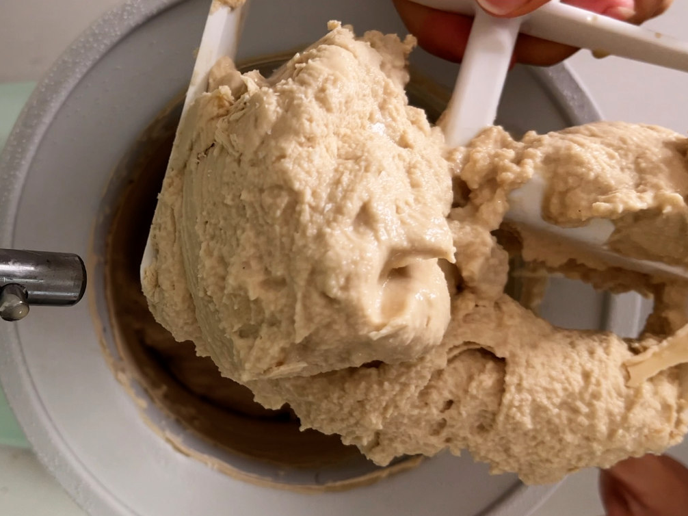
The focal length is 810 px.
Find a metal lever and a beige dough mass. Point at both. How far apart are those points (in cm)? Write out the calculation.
Metal lever: pixel (31, 280), depth ≈ 25.0 cm
Beige dough mass: pixel (306, 216), depth ≈ 21.3 cm
Difference in the image plane ≈ 8.7 cm
Depth difference = 25.0 - 21.3 = 3.7 cm
Straight-line distance = √(difference in the image plane² + depth difference²) = √(8.7² + 3.7²) = 9.5 cm
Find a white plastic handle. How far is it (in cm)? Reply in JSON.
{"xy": [479, 77], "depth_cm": 27.1}
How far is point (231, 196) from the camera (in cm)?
23.0
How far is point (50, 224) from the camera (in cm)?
28.7
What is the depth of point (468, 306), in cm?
26.2
